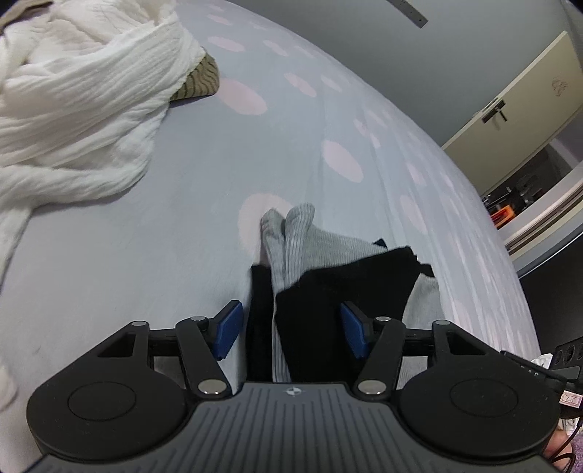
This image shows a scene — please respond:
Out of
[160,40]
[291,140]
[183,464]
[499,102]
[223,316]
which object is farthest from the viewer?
[499,102]

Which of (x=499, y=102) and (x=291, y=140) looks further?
(x=499, y=102)

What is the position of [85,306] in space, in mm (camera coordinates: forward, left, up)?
(96, 95, -28)

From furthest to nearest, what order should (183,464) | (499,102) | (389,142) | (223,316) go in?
(499,102)
(389,142)
(223,316)
(183,464)

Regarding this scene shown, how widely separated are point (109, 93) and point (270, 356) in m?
0.163

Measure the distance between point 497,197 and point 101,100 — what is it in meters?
4.137

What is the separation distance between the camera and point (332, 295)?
0.166 m

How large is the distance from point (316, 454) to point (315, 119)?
0.363m

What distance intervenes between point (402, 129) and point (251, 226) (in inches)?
27.32

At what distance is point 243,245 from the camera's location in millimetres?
168

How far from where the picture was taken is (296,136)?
282 millimetres

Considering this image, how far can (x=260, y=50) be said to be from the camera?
402 mm

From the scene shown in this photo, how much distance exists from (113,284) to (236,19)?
2.232ft

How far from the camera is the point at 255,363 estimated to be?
0.122m

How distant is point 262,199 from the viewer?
19.9cm

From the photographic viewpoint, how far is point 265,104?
11.17 inches

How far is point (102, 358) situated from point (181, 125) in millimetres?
186

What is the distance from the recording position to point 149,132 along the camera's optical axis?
0.487ft

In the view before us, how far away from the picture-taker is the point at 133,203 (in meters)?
0.137

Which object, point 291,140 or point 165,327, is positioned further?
point 291,140

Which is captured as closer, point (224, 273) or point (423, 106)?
point (224, 273)

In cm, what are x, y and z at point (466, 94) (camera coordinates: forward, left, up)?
(134.4, -115.7, 100.3)

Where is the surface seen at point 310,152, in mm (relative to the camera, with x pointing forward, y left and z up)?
(279, -19, 97)
